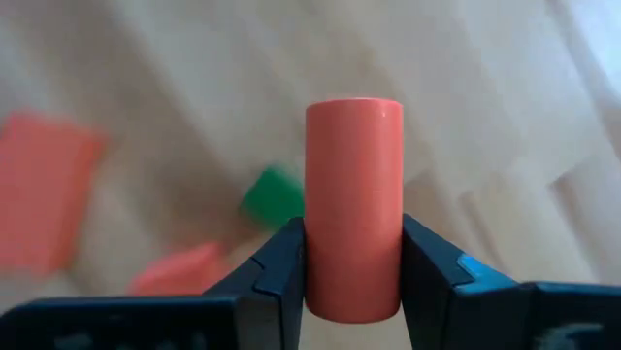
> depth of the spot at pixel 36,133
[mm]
124 millimetres.
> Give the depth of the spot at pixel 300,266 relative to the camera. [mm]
82 millimetres.
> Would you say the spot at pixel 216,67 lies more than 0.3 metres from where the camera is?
No.
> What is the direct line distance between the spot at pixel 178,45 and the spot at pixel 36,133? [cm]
6.7 centimetres.
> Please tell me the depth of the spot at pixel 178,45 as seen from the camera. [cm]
14.2 centimetres.
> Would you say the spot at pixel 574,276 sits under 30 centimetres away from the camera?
Yes.
